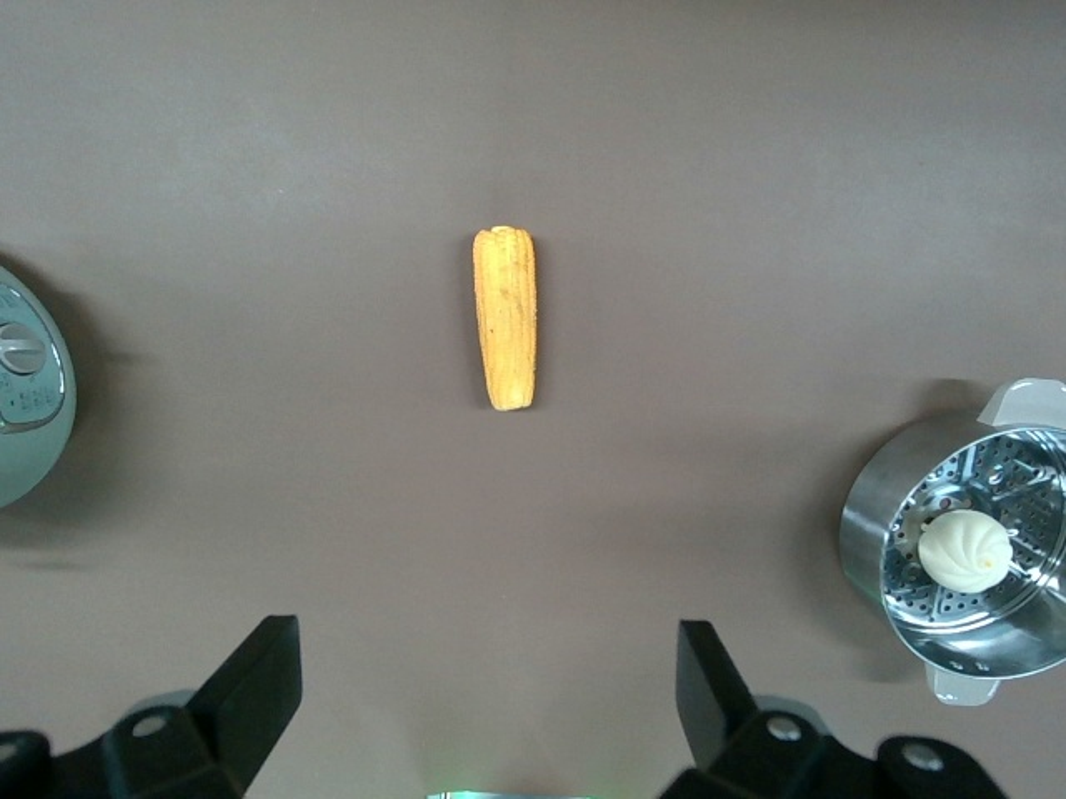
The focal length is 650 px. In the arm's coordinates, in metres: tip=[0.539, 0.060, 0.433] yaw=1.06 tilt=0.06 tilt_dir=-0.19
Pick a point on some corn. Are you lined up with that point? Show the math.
Corn: pixel (505, 267)
Going straight down, the gripper lands at: (511, 392)
Error right in the picture ≈ -0.002 m
Error up in the picture ≈ 0.104 m
Picture right, in the arm's axes = (cos(yaw), sin(yaw)) = (cos(1.06), sin(1.06)) = (0.489, 0.872)
Picture up, in the arm's axes = (-sin(yaw), cos(yaw)) = (-0.872, 0.489)
Move = error right · picture right + error up · picture up = -0.002 · (0.489, 0.872) + 0.104 · (-0.872, 0.489) = (-0.092, 0.049) m
Goal = tip + move = (0.539, 0.060) + (-0.092, 0.049) = (0.447, 0.109) m
Distance to move = √((-0.092)² + 0.049²) = 0.104 m
Lined up (within 0.02 m)? 0.104 ≥ 0.02, so no
